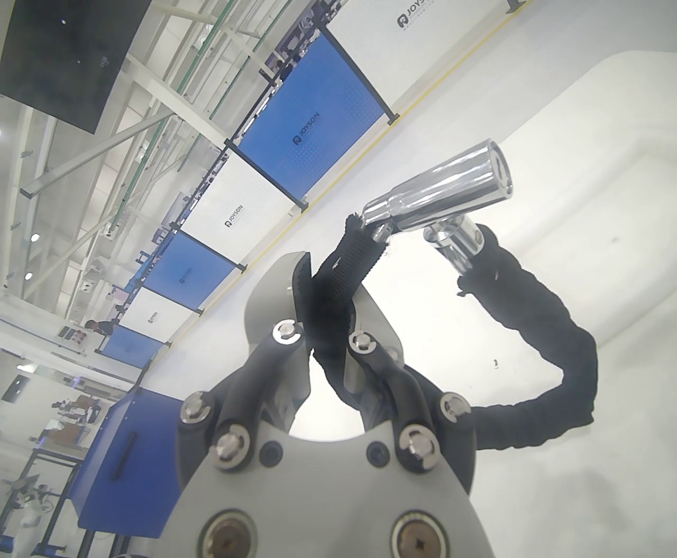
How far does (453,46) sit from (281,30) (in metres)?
2.831

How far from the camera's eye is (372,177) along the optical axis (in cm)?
238.5

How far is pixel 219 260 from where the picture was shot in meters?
3.955

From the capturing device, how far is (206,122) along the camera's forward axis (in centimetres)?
278.6

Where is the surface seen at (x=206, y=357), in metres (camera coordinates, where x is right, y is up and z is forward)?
(-1.580, -1.018, 3.215)

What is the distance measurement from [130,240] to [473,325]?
580.7 cm

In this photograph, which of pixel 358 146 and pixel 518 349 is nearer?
pixel 518 349

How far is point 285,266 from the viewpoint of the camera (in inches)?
4.43

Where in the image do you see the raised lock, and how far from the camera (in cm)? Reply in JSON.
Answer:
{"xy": [443, 193], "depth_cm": 8.1}

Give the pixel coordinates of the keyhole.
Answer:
(499, 171)

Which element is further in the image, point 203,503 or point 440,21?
point 440,21

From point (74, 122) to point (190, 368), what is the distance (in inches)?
129.36

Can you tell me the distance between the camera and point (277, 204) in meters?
3.404

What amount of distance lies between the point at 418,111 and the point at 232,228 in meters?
2.701

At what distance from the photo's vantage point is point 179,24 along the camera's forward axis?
319.8cm

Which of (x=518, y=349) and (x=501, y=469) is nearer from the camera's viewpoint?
(x=501, y=469)

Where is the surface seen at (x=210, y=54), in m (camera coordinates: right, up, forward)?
(-1.761, 3.334, 3.538)

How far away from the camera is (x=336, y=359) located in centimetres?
11.4

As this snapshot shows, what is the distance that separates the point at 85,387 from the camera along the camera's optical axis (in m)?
4.680
